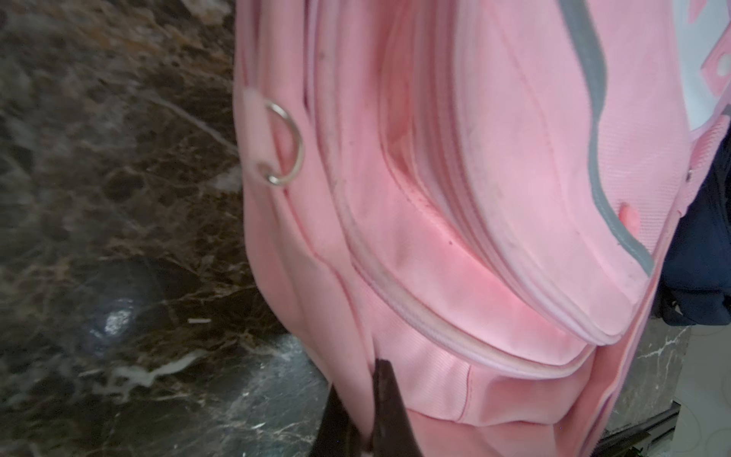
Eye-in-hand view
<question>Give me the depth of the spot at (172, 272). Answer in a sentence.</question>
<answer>The camera is separated from the spot at (172, 272) by 9.2 centimeters.</answer>
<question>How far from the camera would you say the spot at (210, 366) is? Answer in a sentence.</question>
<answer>The spot at (210, 366) sits 10.2 centimeters from the camera.</answer>
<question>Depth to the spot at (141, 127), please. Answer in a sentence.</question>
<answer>The spot at (141, 127) is at a depth of 8.3 centimeters.</answer>
